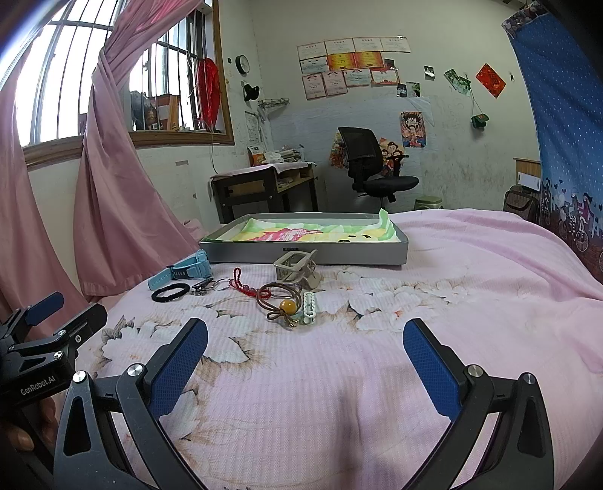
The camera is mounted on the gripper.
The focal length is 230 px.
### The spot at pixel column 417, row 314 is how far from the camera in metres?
0.23 m

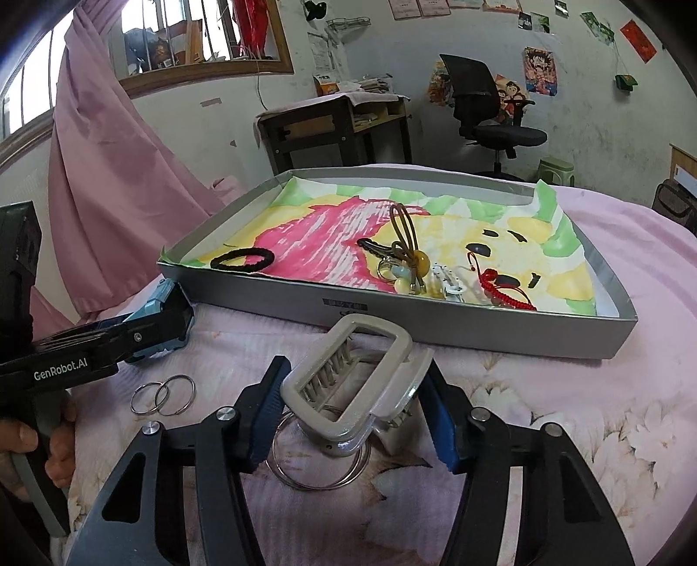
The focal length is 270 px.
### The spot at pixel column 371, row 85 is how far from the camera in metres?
1.23 m

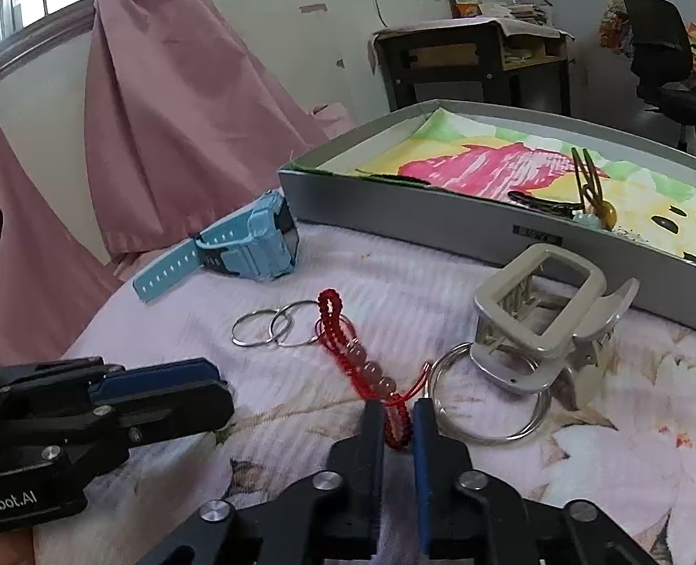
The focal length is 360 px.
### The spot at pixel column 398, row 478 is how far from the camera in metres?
0.10 m

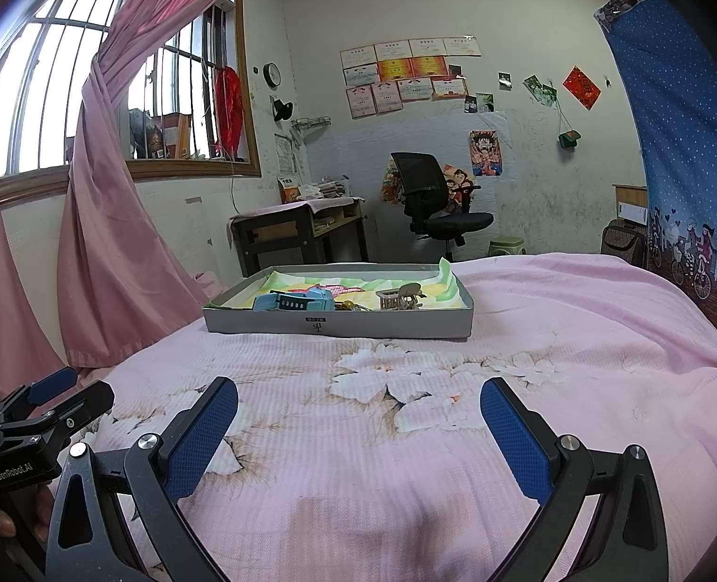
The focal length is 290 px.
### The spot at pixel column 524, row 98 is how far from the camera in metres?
1.64 m

